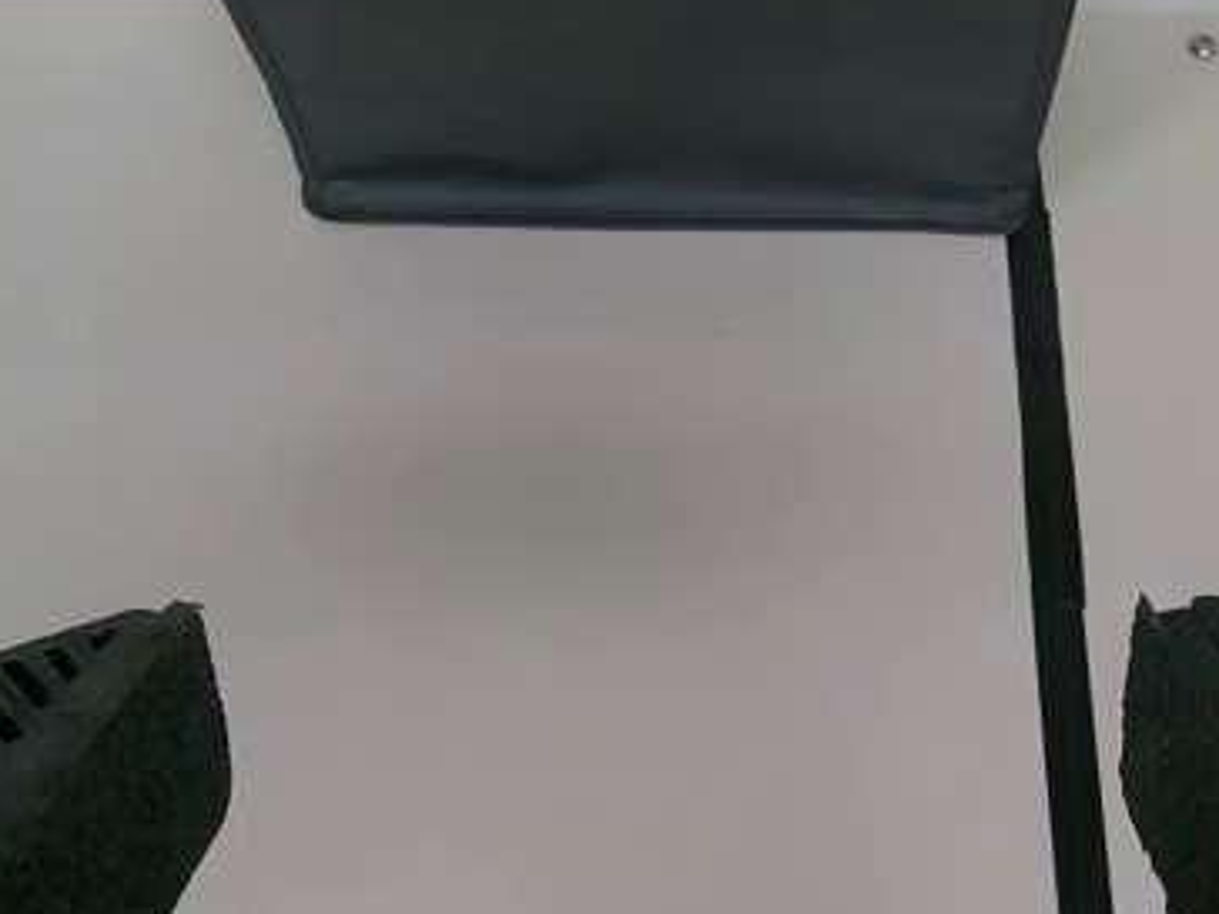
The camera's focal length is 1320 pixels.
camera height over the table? roughly 16.9 inches
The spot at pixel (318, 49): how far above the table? roughly 3.4 inches
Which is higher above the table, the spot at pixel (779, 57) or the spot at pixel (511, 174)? the spot at pixel (779, 57)
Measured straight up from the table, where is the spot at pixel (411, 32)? roughly 3.7 inches
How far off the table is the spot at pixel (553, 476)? roughly 0.0 inches
